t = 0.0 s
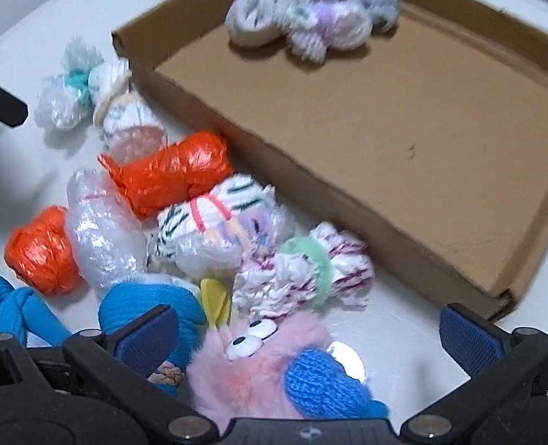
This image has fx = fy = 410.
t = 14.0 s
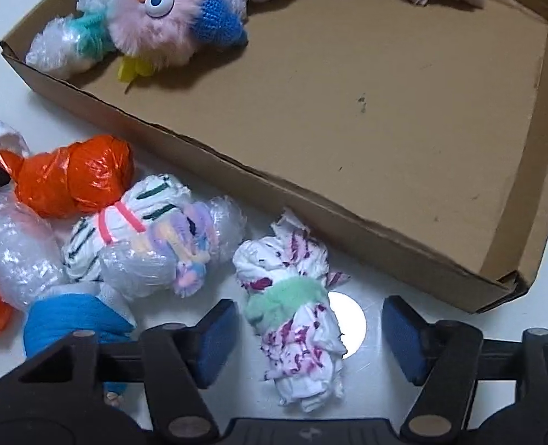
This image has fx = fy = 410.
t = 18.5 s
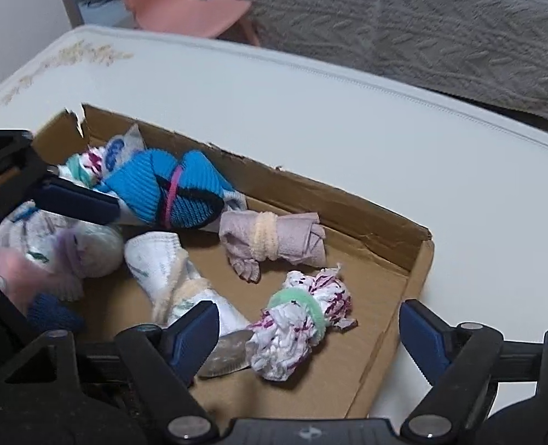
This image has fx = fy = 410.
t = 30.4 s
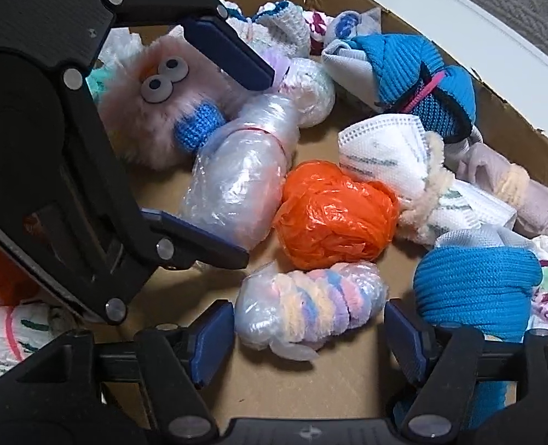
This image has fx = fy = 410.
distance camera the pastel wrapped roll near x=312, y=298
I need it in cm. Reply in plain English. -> I'd estimate 13.6 cm.
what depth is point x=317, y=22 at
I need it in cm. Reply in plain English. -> 20.7 cm, roughly.
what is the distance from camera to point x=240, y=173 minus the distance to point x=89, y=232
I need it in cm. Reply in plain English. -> The gap is 5.4 cm.
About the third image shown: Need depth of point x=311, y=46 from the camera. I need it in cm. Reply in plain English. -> Estimated at 96.7 cm.
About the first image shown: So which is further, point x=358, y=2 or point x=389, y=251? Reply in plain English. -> The farther one is point x=358, y=2.
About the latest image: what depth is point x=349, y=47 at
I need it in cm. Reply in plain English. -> Around 17.9 cm.
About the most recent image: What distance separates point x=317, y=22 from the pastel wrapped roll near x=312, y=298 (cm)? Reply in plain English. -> Straight line: 15.7 cm.
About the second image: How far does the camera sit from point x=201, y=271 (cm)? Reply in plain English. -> Close to 15.0 cm.
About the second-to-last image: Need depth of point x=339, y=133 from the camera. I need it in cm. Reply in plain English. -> Maybe 29.7 cm.
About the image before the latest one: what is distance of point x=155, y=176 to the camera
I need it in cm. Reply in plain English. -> It's about 23.3 cm away.
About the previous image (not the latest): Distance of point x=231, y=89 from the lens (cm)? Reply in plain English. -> 34.6 cm, roughly.
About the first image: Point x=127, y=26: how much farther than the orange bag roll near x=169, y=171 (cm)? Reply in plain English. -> Depth difference is 6.3 cm.
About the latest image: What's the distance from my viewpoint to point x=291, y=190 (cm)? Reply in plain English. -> I'd say 15.9 cm.
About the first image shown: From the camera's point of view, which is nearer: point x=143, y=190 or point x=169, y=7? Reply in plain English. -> Looks like point x=143, y=190.
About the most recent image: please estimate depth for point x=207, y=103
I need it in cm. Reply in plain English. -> I'd estimate 17.3 cm.
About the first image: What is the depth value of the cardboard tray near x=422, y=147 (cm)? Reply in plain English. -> Maybe 24.3 cm.
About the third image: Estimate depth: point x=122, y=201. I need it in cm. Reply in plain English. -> The camera is 23.1 cm from point x=122, y=201.
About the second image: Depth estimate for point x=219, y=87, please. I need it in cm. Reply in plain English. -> Depth: 20.2 cm.
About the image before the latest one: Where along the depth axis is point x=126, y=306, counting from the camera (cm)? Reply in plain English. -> Close to 22.9 cm.
